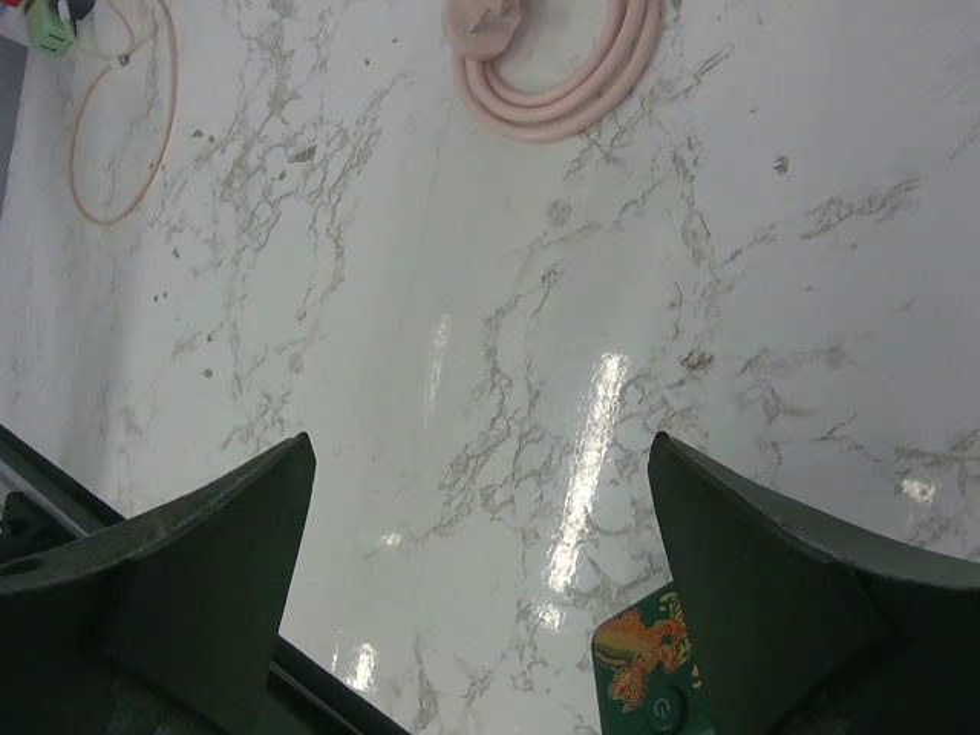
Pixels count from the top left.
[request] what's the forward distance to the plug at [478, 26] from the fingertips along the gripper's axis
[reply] 22.4 cm.
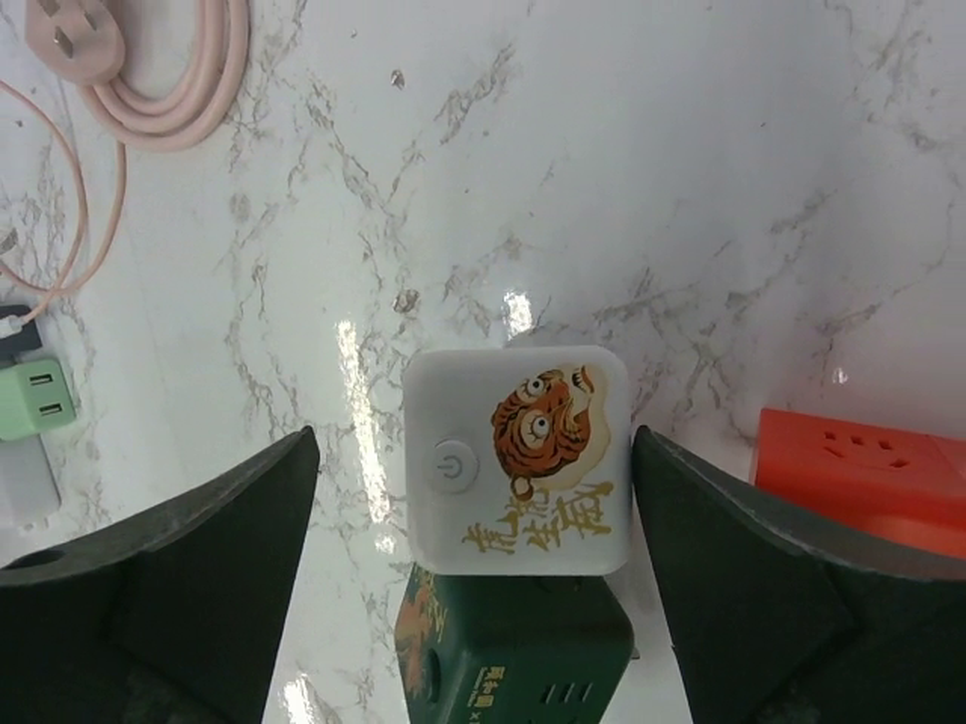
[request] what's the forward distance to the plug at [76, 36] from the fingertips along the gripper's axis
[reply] 19.1 cm.
